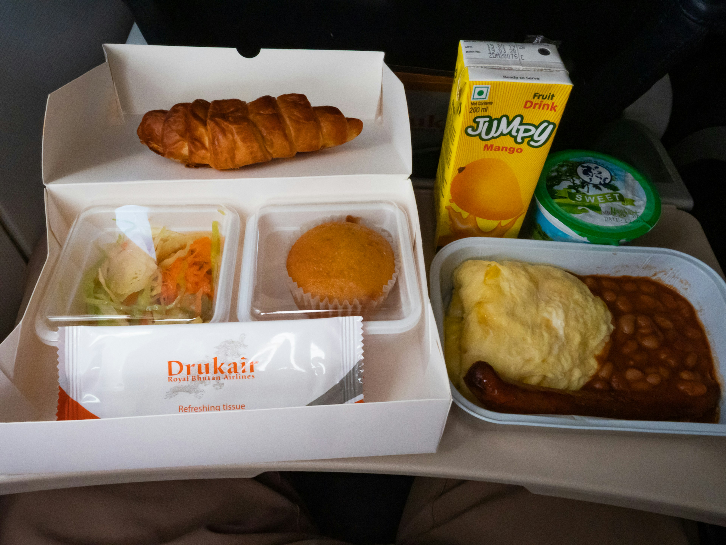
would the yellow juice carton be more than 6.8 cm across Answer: No.
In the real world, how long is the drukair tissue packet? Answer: 13.1 cm.
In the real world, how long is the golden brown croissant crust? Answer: 12.4 cm.
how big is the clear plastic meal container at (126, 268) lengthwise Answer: 11.0 cm.
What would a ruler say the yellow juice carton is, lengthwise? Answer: 9.6 cm.
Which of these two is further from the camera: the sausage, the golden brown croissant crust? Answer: The golden brown croissant crust.
